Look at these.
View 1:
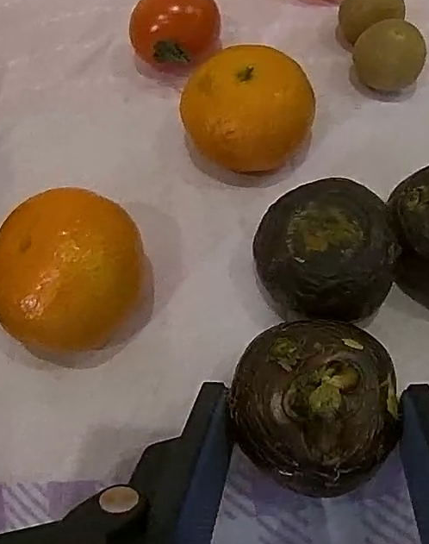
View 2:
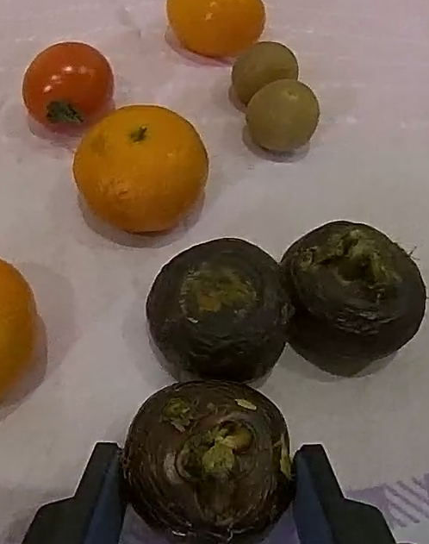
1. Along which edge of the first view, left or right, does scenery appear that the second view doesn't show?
left
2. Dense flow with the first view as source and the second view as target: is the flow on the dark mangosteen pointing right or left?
left
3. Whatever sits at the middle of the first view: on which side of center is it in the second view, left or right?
left
